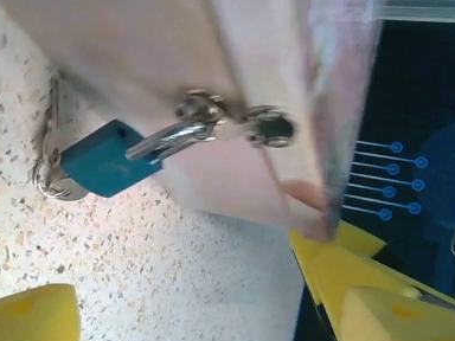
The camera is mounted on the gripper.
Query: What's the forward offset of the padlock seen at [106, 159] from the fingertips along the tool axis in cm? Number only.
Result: 6.1
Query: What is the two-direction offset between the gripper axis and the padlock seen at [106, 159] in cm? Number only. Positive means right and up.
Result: [-3.3, 0.0]
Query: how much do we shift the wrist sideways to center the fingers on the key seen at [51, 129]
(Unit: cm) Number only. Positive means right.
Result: -5.5
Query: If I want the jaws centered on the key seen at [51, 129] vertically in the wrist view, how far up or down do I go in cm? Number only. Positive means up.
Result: 0.3
